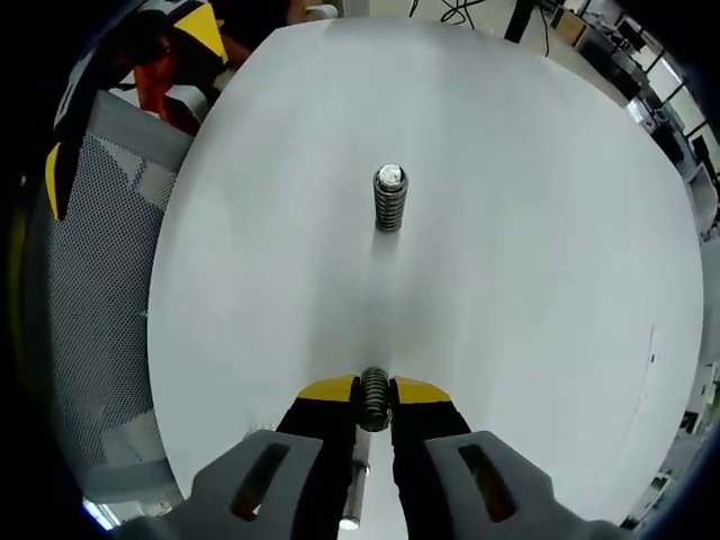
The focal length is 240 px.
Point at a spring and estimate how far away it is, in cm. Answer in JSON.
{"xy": [390, 179], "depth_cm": 9.3}
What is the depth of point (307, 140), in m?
0.163
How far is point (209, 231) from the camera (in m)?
0.156
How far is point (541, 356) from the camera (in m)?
0.132
